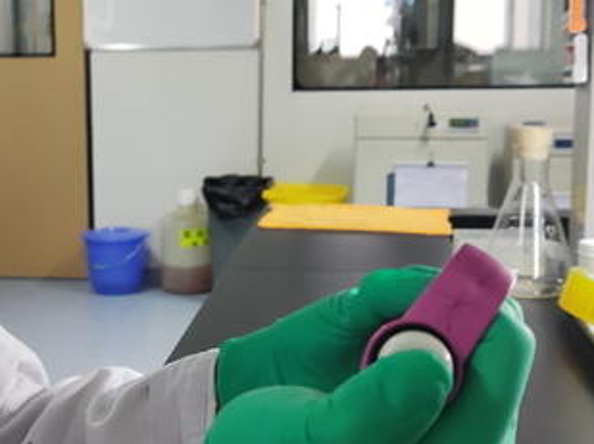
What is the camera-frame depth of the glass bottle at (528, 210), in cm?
140.3
